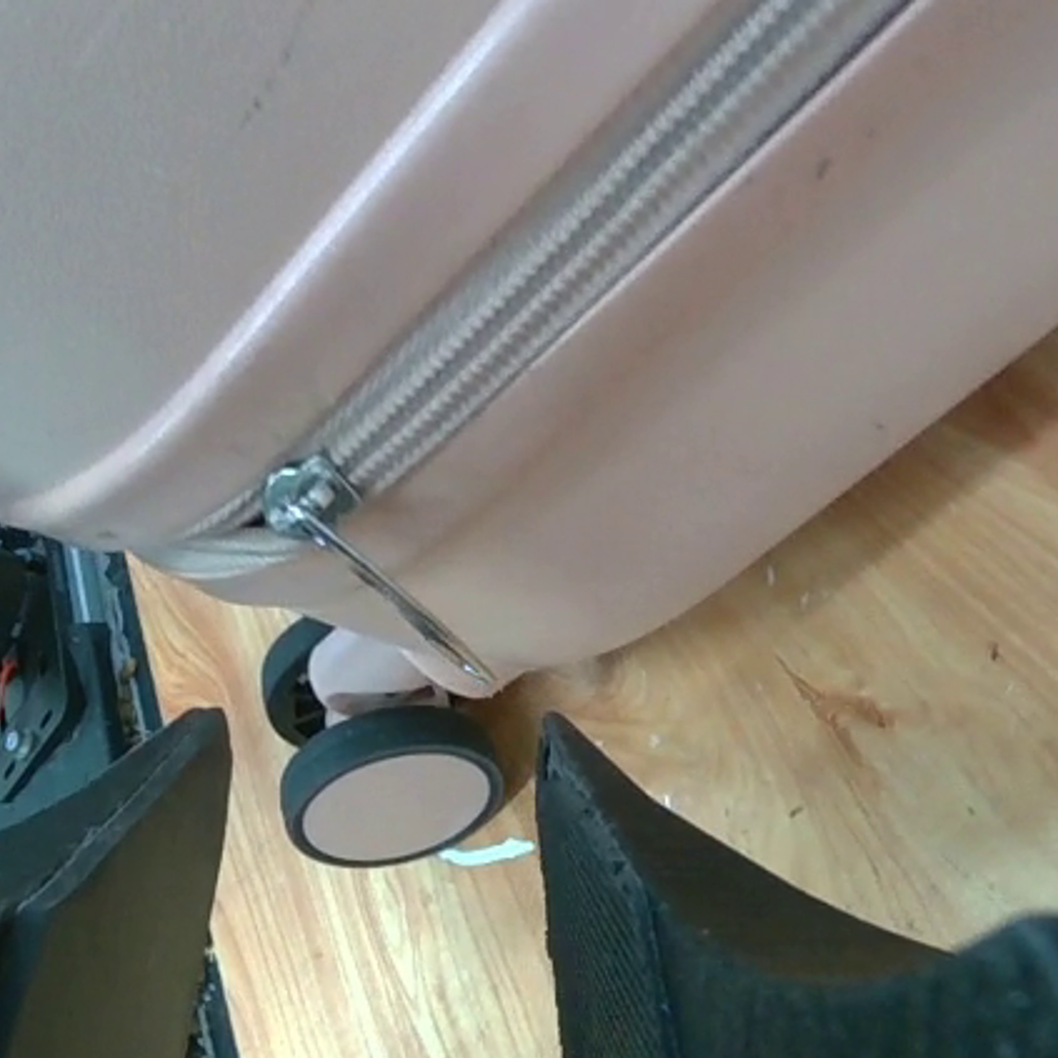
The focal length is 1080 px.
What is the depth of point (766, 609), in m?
0.234
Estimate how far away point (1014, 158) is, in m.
0.151
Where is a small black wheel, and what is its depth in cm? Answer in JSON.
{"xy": [296, 714], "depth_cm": 27.2}
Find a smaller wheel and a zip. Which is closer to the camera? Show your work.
Smaller wheel: at (391, 786), depth ≈ 24.7 cm
Zip: at (606, 213), depth ≈ 12.6 cm
Comparison: 12.6 < 24.7
Answer: zip
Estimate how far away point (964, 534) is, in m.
0.207
